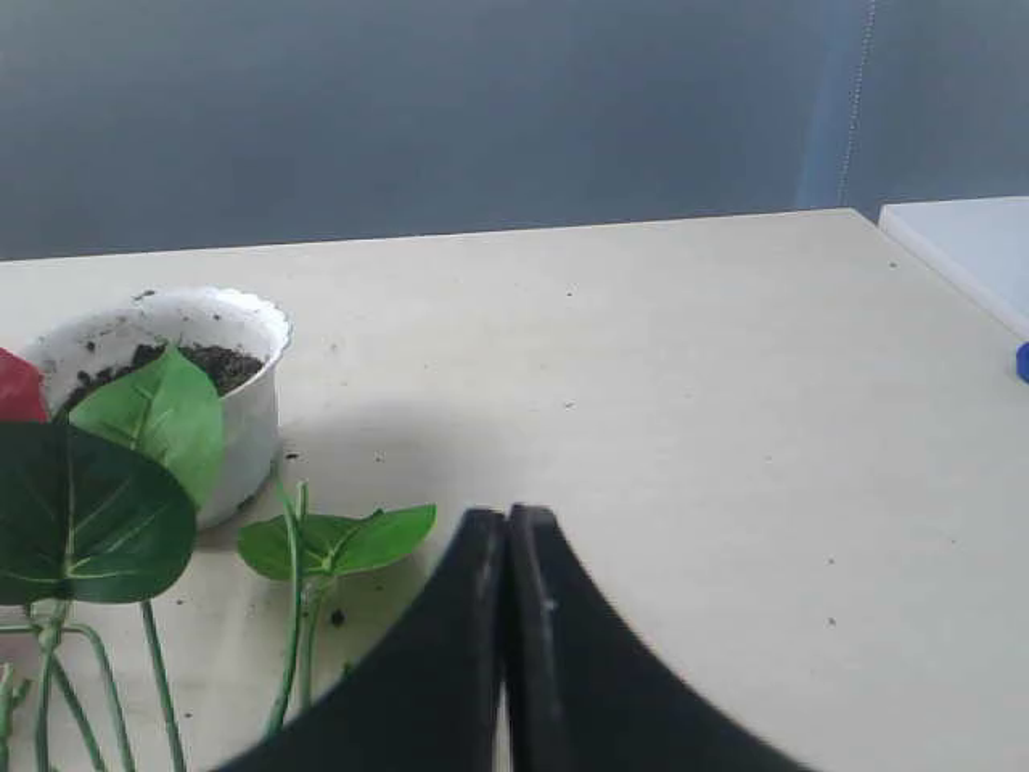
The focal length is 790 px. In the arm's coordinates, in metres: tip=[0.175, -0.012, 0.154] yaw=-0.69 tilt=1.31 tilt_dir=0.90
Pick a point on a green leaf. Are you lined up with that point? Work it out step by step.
Green leaf: pixel (98, 523)
Going straight down, the gripper lands: below the picture
Error right in the picture ≈ -0.130 m
Error up in the picture ≈ 0.091 m
Picture right, in the arm's axes = (cos(yaw), sin(yaw)) = (cos(-0.69), sin(-0.69)) = (0.771, -0.637)
Picture up, in the arm's axes = (-sin(yaw), cos(yaw)) = (0.637, 0.771)
Move = error right * picture right + error up * picture up = -0.130 * (0.771, -0.637) + 0.091 * (0.637, 0.771) = (-0.042, 0.153) m
Target = tip + move = (0.175, -0.012) + (-0.042, 0.153) = (0.133, 0.141) m
Distance to move = sqrt((-0.042)^2 + 0.153^2) = 0.159 m
Lined up (within 0.02 m)? 0.159 >= 0.02, so no
